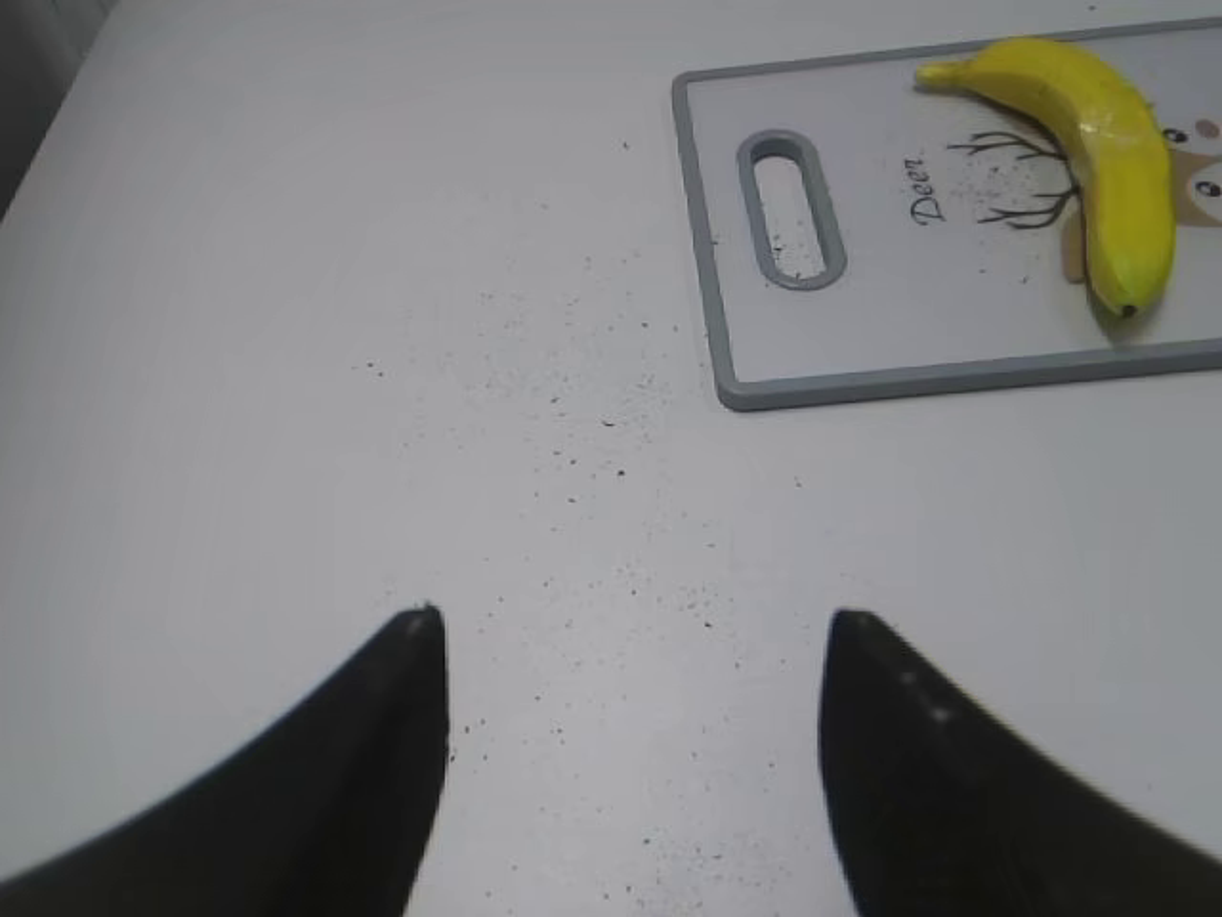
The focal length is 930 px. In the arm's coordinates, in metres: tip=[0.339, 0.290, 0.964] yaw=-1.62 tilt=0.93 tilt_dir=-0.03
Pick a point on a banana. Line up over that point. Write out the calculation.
Banana: at (1104, 128)
Going straight down, the gripper lands at: (634, 895)
Offset right in the image ≈ 0.208 m
Offset up in the image ≈ 0.307 m
Image right, in the arm's axes = (cos(yaw), sin(yaw)) = (cos(-1.62), sin(-1.62)) = (-0.049, -0.999)
Image up, in the arm's axes = (-sin(yaw), cos(yaw)) = (0.999, -0.049)
Move = offset right × image right + offset up × image up = 0.208 × (-0.049, -0.999) + 0.307 × (0.999, -0.049) = (0.297, -0.223) m
New position = tip + move = (0.339, 0.290) + (0.297, -0.223) = (0.636, 0.067) m
Distance to move = √(0.297² + (-0.223)²) = 0.371 m
Lined up to begin with (within 0.02 m)? 0.371 ≥ 0.02, so no
